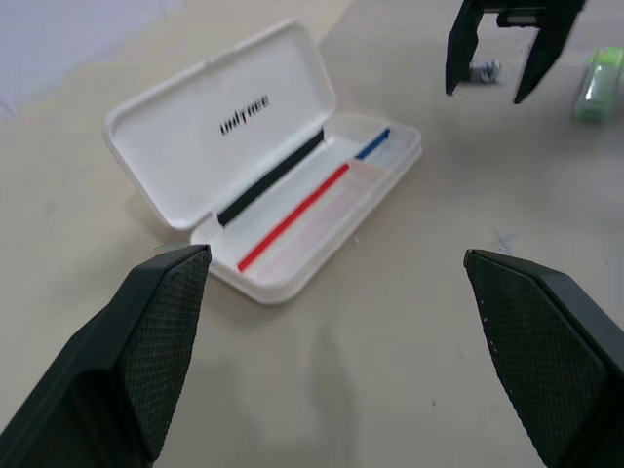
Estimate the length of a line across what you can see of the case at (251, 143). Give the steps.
Physical size ≈ 13.9 cm
Opposite edges: (177, 75), (349, 233)
Apparent size = √((349 − 177)² + (233 − 75)²) = 234 px
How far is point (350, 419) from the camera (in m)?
0.169
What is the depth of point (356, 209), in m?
0.240
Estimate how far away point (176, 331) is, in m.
0.078
